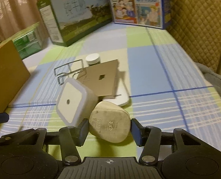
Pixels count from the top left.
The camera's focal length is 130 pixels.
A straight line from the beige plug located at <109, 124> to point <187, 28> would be 58.1 cm long.
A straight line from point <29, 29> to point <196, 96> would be 64.0 cm long.
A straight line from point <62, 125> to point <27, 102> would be 13.5 cm long.
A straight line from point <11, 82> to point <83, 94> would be 25.3 cm long.
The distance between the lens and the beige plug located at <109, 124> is 13.3 cm.
